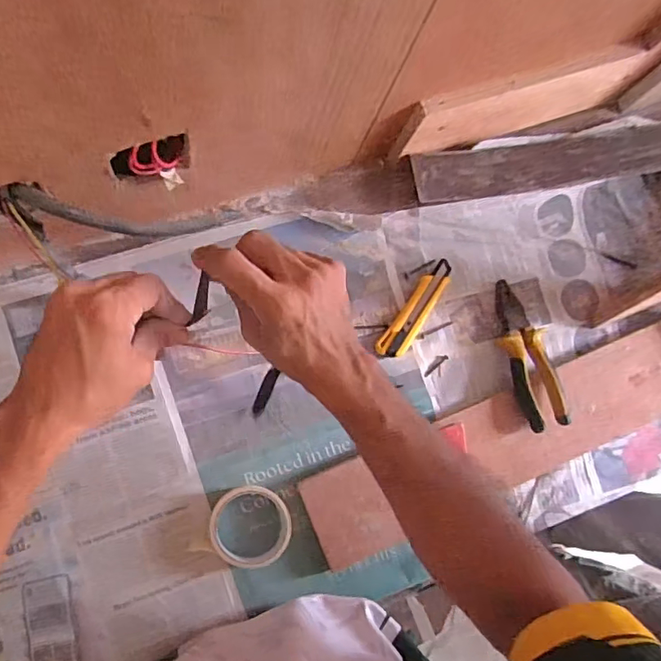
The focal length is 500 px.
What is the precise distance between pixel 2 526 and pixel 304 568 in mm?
366

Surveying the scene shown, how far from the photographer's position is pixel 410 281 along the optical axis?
664 mm

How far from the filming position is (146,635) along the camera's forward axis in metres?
0.48

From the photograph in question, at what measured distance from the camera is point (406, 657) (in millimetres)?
437

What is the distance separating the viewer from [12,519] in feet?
0.89

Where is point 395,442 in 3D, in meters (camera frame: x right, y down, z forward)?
(0.047, 0.088, 0.381)

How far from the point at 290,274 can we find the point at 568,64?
0.47 meters

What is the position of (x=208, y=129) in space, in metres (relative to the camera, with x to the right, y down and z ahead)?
(-0.116, -0.176, 0.482)

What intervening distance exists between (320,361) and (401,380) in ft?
0.88

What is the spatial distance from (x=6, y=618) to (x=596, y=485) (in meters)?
0.72

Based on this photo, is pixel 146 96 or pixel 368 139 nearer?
pixel 146 96

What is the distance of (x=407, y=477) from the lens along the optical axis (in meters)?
0.38

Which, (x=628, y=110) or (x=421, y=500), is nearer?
(x=421, y=500)

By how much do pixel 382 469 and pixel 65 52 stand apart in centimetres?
36.3

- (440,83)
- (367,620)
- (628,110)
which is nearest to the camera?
(367,620)

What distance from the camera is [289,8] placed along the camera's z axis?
0.39m

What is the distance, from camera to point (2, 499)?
26.7cm

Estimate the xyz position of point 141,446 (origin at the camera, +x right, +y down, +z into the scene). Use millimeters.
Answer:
(-216, 133, 533)

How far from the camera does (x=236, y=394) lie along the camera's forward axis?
580 millimetres

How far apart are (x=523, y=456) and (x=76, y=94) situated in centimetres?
58.6

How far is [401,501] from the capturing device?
391 millimetres

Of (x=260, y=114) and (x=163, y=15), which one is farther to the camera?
(x=260, y=114)

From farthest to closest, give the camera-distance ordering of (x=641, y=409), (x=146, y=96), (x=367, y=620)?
1. (x=641, y=409)
2. (x=367, y=620)
3. (x=146, y=96)
